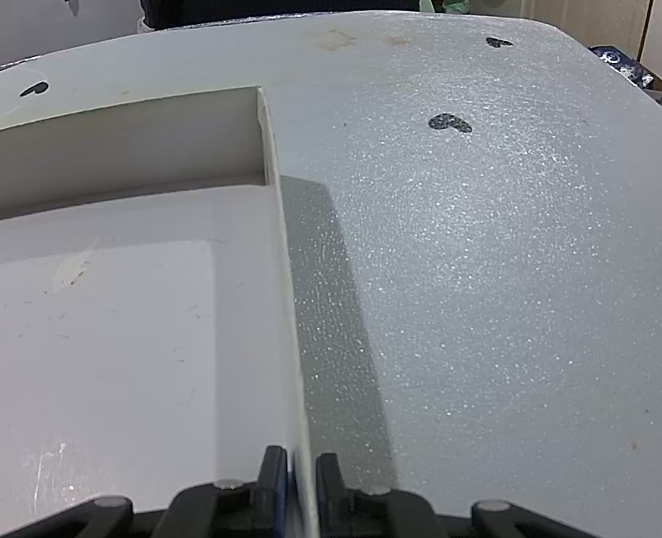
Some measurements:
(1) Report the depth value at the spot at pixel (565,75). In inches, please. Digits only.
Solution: 16.3
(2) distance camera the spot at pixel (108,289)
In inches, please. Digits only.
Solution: 8.9
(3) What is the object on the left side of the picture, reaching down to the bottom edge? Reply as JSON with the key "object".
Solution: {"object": "white tray or shallow box"}
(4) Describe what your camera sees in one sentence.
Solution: My black gripper fingers are at the rim of a shallow white tray or box, which sits on a glossy, textured light-grey table with a few dark marks on it.
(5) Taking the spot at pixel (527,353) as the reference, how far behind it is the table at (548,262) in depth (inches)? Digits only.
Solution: 1.6
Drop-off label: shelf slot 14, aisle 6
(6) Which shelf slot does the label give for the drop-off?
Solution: Slot 14.
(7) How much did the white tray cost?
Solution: Can't tell from the photo.
